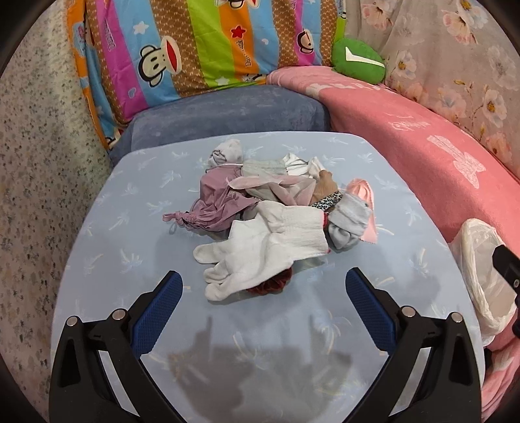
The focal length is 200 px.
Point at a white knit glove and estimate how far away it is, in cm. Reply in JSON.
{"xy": [264, 246], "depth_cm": 20.3}
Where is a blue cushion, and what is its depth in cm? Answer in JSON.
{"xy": [257, 107], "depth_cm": 62.0}
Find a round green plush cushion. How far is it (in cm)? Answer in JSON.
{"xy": [372, 74], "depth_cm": 83.8}
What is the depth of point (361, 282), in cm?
9.1
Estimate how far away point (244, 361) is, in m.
0.157
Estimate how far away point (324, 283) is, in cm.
21.3
